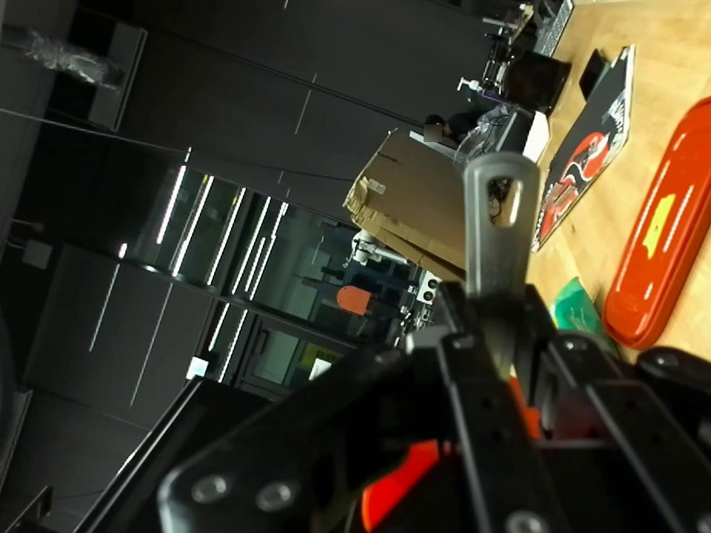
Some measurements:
Input: 1 m: is the red case at column 681, row 223 farther than that from the camera? Yes or no?
Output: no
Input: Under 12 m from the camera, the spot at column 324, row 75? Yes or no?
Output: yes
Input: what is distance of the spot at column 112, row 110 to the camera
Output: 4.87 m
Input: Depth of the spot at column 44, row 324 from the viewer?
Output: 5.28 m
